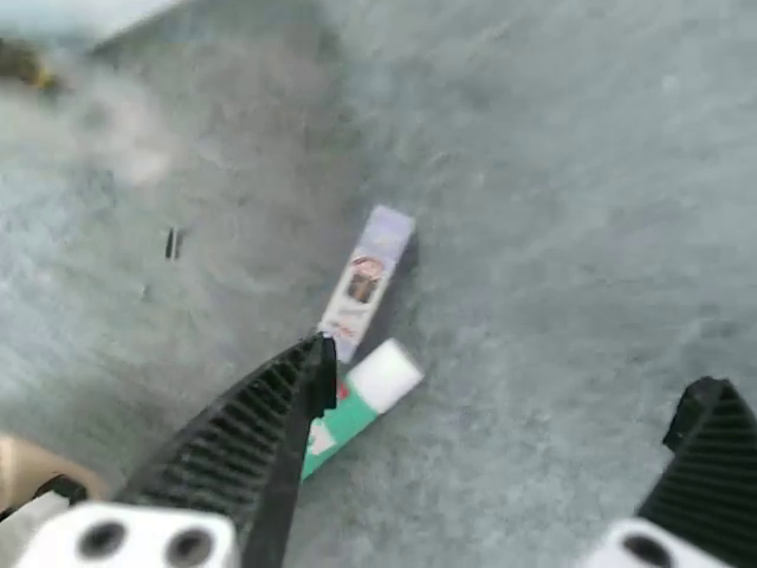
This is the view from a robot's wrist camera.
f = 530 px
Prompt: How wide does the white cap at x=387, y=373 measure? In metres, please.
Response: Around 0.024 m, I'd say.

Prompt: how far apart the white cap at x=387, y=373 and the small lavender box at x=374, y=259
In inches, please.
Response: About 1.7 in apart.

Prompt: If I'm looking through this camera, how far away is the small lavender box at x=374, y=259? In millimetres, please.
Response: 200 mm or so.

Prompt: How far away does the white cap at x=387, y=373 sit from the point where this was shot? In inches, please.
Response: Maybe 8.0 in.

